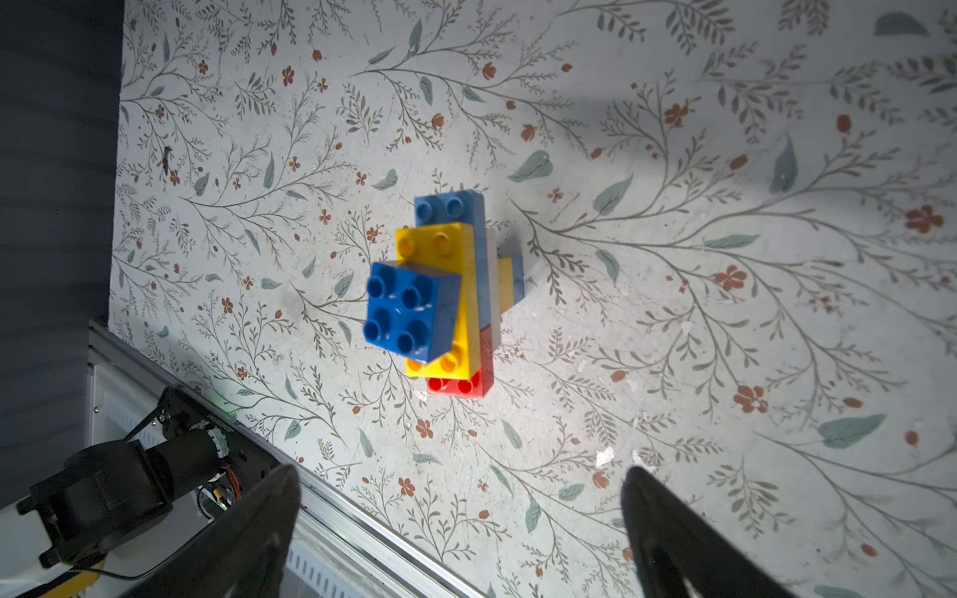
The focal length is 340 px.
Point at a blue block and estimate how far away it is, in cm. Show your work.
Pixel: (413, 293)
Edge pixels: (368, 304), (456, 320)
Span in pixels = sqrt((456 - 368)**2 + (320 - 304)**2) = 89 px
Actual span ~ 3.5 cm
Distance from the camera = focal length * actual span / span in pixels = 340 * 3.5 / 89 = 13.4 cm
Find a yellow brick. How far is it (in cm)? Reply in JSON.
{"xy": [440, 245], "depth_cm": 14.3}
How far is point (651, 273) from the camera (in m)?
0.235
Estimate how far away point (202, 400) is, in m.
0.435
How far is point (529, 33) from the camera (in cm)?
24.8
